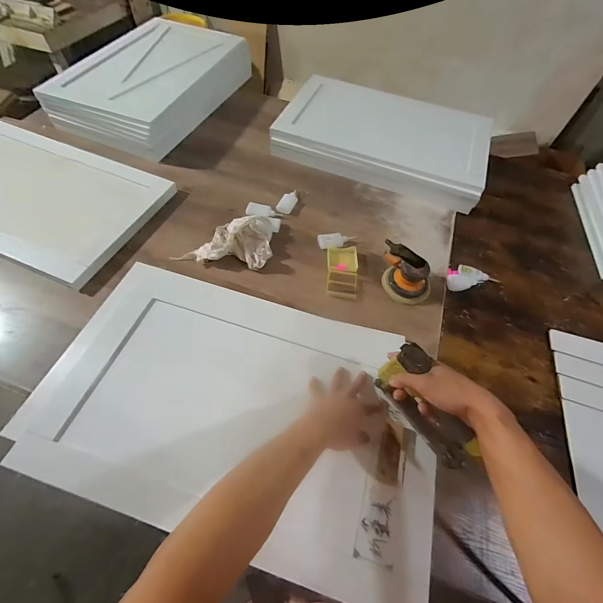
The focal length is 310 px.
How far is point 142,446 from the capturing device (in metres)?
0.503

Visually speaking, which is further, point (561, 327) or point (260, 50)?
point (260, 50)

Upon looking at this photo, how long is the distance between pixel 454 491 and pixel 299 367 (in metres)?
0.361

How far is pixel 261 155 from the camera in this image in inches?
40.87

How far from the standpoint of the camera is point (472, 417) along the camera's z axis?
38.7 cm

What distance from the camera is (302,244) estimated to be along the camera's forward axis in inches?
33.24

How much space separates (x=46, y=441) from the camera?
478 mm

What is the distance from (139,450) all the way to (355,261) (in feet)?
1.988

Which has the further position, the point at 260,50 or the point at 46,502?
the point at 260,50

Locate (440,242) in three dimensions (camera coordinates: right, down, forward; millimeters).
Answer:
(399, -171, 877)

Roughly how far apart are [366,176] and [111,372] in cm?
87.7

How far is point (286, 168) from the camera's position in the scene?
3.312 feet

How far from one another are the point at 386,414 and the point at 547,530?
10.28 inches

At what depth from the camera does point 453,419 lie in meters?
0.442

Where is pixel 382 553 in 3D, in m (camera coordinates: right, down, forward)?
(0.116, 0.360, 0.440)

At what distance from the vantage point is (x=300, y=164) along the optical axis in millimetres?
1020

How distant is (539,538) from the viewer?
29.6 cm

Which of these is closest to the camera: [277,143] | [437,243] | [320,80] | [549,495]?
[549,495]

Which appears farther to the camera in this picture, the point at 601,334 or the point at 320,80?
the point at 320,80

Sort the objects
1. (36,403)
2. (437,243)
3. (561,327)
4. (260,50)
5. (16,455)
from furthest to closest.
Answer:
(260,50)
(437,243)
(561,327)
(36,403)
(16,455)

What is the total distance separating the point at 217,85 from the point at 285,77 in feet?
5.145

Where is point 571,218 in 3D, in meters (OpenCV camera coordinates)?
(0.844, -0.260, 0.955)

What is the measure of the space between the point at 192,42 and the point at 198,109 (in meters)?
0.383
